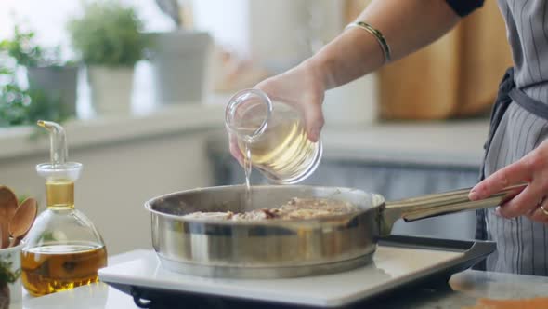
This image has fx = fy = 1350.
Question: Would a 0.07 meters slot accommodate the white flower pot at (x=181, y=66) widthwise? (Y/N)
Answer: N

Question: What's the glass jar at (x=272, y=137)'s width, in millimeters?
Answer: 82

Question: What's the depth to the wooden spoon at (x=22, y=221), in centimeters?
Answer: 146.6

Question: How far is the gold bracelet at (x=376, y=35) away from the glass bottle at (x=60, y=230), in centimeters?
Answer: 50.0

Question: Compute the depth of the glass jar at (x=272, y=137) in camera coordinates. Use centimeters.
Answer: 160.7

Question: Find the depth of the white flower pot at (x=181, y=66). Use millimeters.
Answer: 2944

